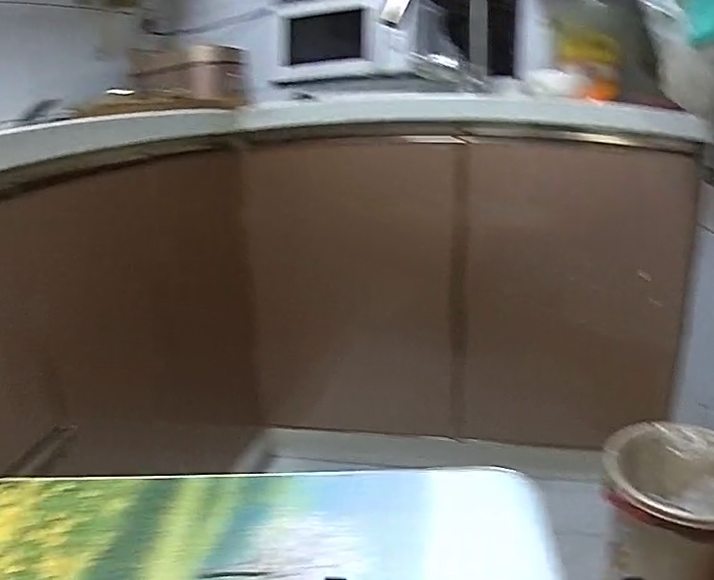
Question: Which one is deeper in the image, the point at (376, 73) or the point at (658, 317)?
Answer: the point at (376, 73)

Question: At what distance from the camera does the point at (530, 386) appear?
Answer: 3.8 ft

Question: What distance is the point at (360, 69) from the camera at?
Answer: 5.2 ft

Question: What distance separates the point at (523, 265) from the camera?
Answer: 3.6 ft

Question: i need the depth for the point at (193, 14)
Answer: 5.5 ft

